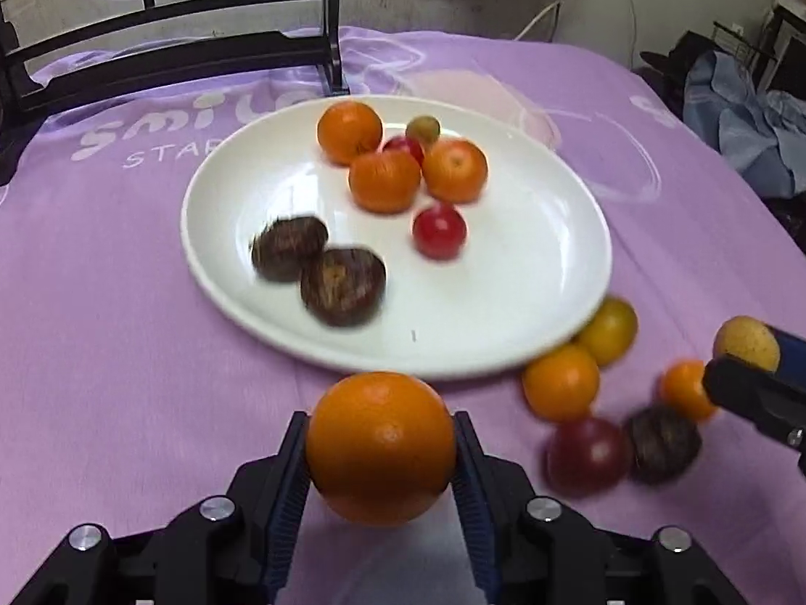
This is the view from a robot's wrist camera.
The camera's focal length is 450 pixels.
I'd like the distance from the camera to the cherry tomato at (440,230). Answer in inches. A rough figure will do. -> 9 inches
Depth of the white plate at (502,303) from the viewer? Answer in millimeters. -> 240 millimeters
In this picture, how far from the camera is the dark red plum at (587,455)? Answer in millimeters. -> 161 millimeters
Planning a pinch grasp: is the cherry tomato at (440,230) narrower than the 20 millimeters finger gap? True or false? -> false
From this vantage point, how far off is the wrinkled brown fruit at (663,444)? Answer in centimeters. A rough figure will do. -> 18 centimeters
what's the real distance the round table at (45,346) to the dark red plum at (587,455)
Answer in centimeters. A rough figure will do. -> 28 centimeters
